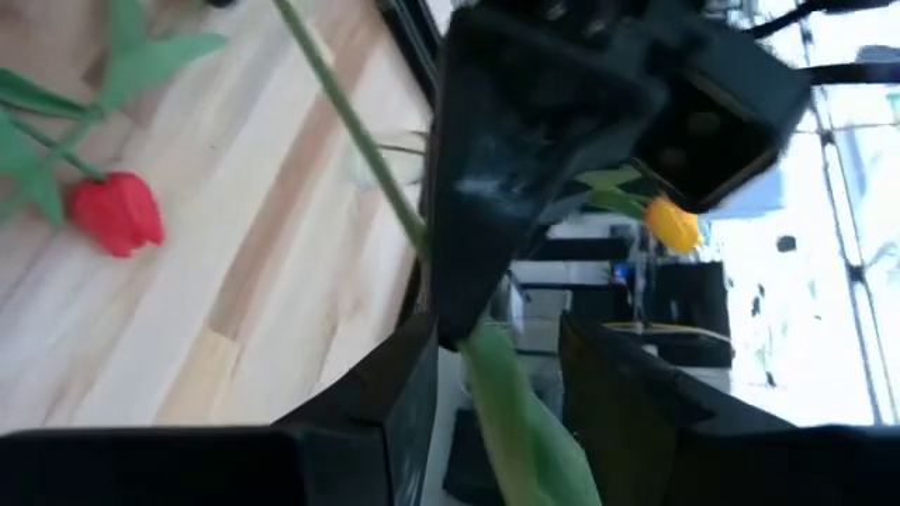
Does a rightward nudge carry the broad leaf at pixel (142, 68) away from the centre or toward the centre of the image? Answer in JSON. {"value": "toward the centre"}
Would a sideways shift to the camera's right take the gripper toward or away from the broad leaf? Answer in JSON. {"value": "away from"}
